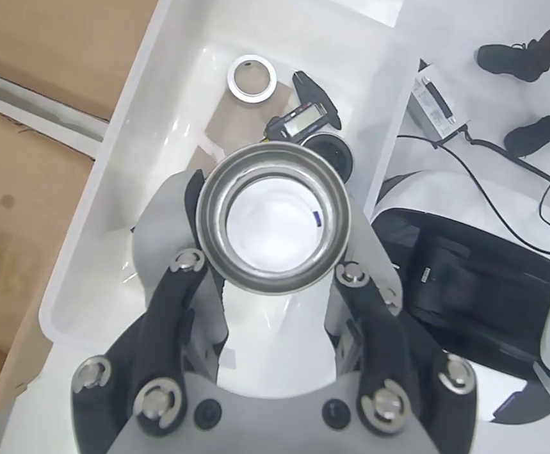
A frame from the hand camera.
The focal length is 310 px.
A string stretched from the point at column 75, row 317 to the black digital caliper at column 303, row 118 would measure 26 centimeters.
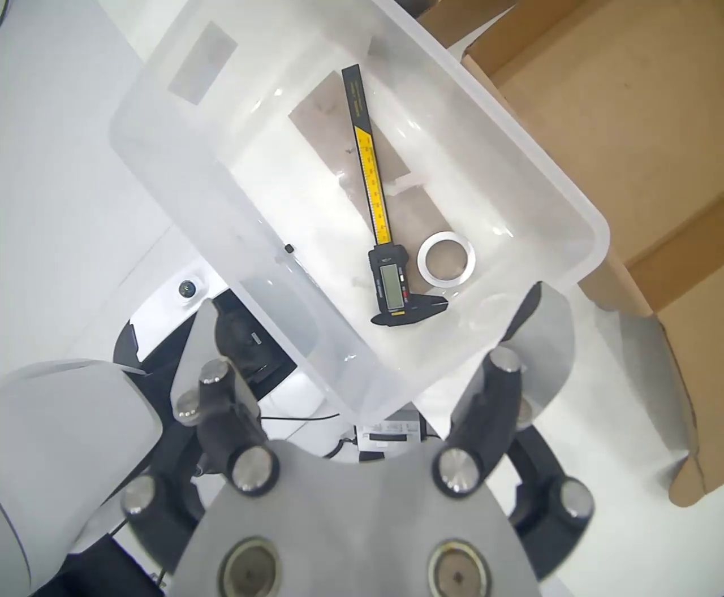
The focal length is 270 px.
A string stretched from the point at column 550, row 26 to the point at column 539, row 400 would measure 29 centimeters.
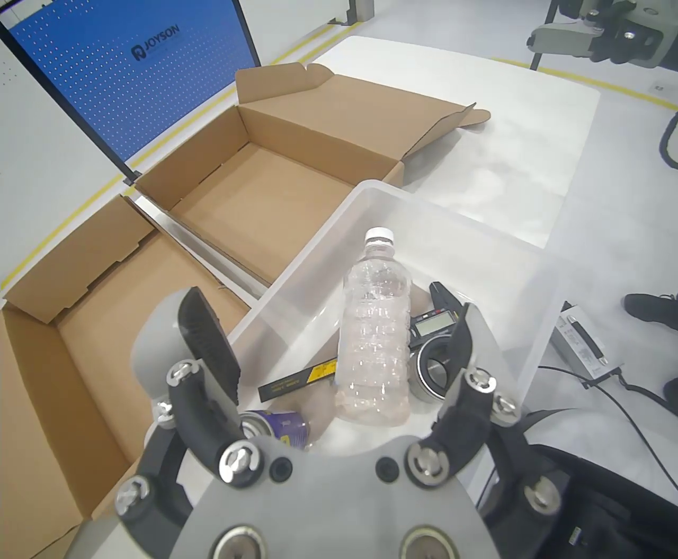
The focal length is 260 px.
A string stretched from the black digital caliper at column 435, row 322 to the blue can at column 278, row 426 would measure 18 centimeters.
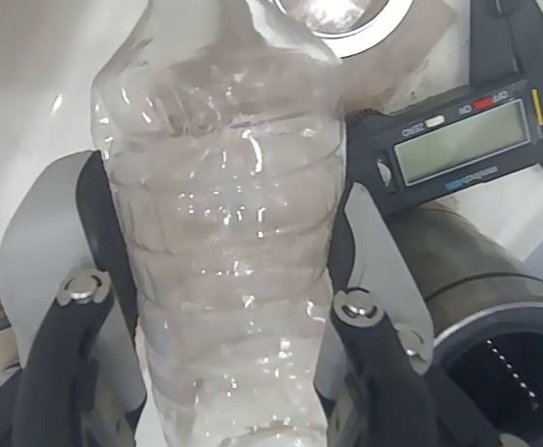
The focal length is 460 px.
A string stretched from the point at column 467, row 225 to the point at column 216, row 442 would measure 10 centimeters.
